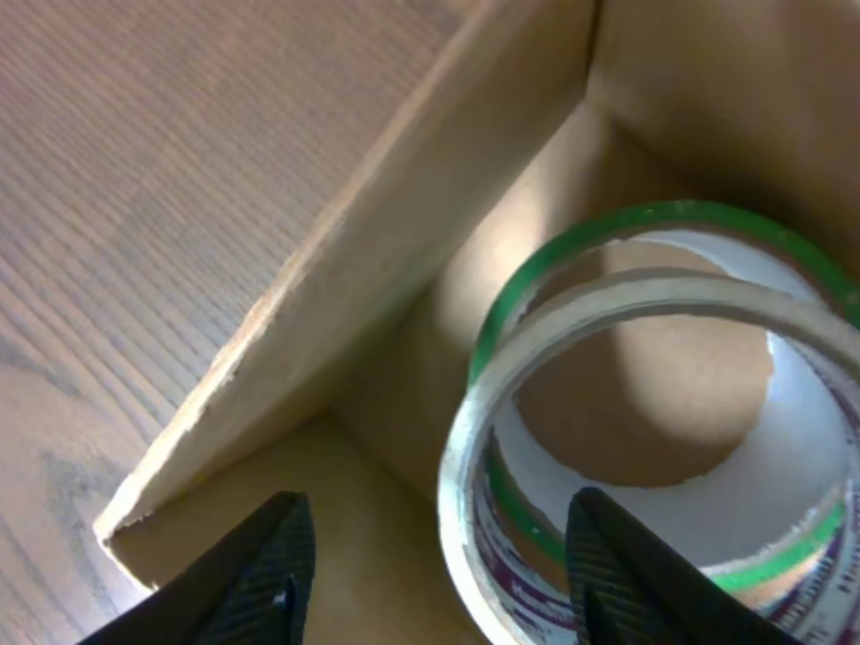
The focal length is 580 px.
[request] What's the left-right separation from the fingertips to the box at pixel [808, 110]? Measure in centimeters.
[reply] 6.3 centimeters to the right
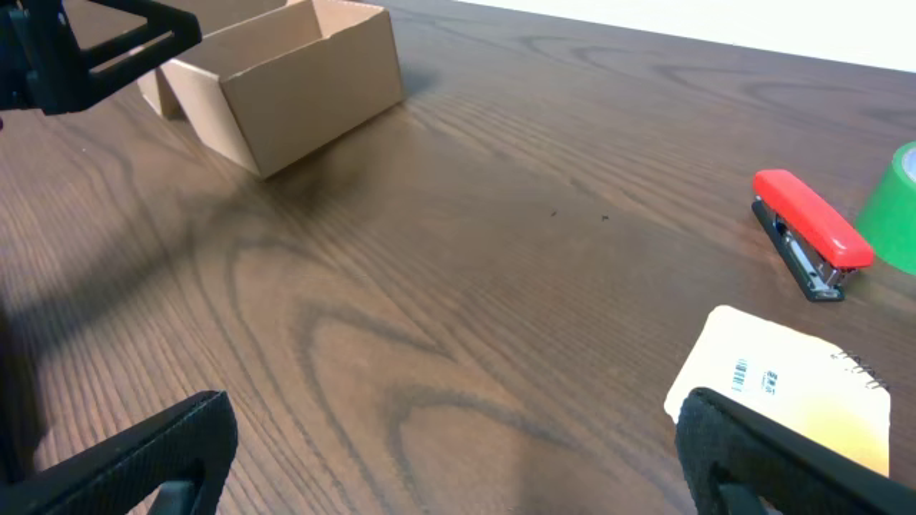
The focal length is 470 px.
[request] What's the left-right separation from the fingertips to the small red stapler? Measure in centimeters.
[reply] 20.9 centimeters to the right
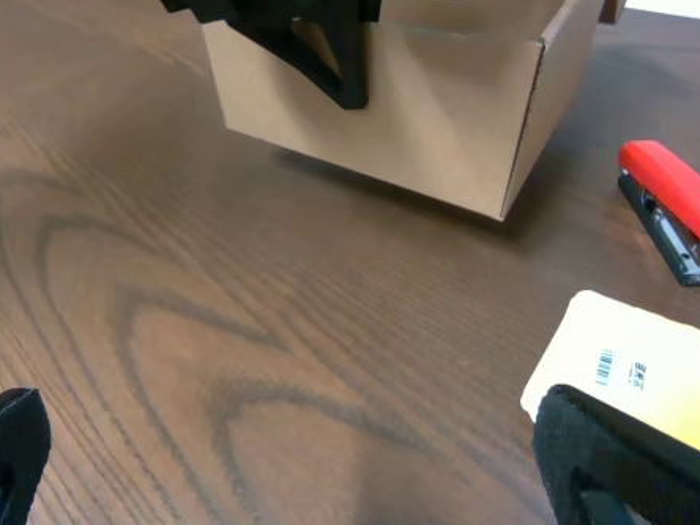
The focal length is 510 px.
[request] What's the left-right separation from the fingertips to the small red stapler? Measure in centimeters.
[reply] 20.8 centimeters to the right
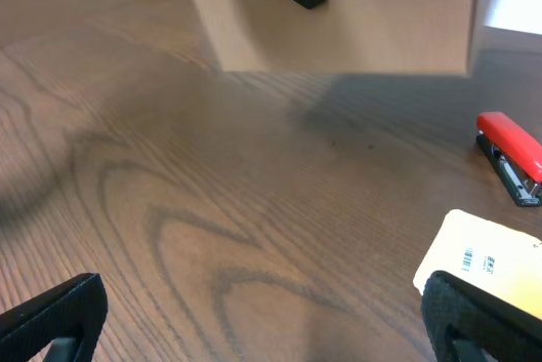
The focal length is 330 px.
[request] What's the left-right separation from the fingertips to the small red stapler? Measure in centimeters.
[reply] 20.7 centimeters to the right
